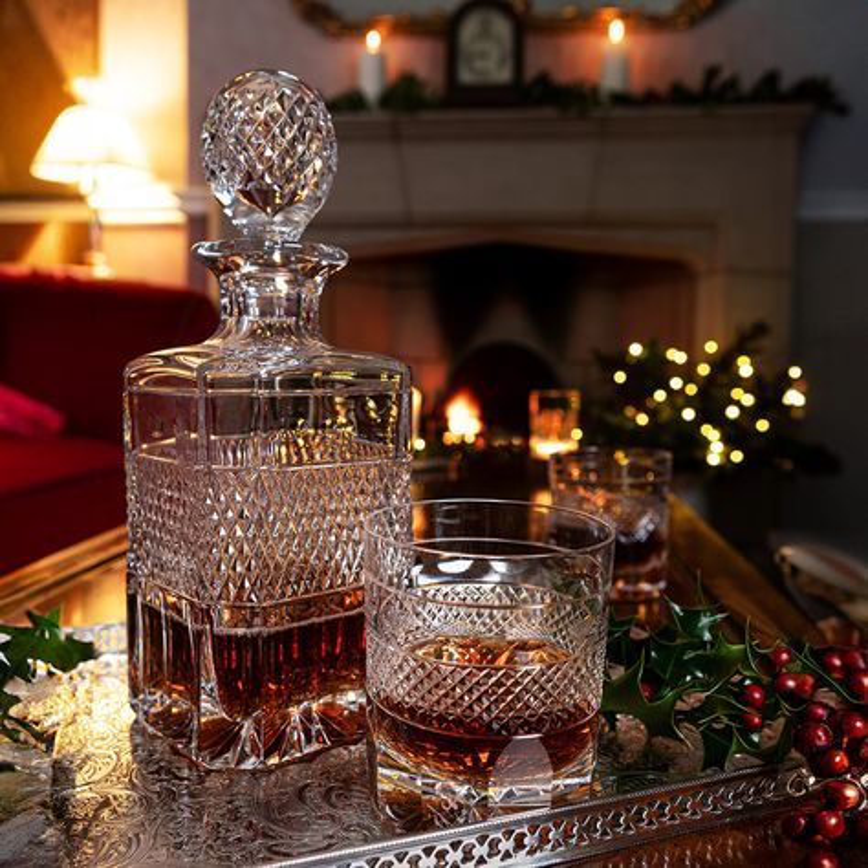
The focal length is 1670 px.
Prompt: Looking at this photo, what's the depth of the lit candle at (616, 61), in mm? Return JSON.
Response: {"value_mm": 4225}

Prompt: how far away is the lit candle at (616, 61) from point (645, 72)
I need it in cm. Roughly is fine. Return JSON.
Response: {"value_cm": 15}

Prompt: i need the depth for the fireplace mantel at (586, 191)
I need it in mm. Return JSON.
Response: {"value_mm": 4267}

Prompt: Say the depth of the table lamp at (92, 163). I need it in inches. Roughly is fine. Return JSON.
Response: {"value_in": 174}

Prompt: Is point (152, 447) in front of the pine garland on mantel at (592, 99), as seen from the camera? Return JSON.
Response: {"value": true}

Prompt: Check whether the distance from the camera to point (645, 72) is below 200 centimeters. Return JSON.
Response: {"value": false}

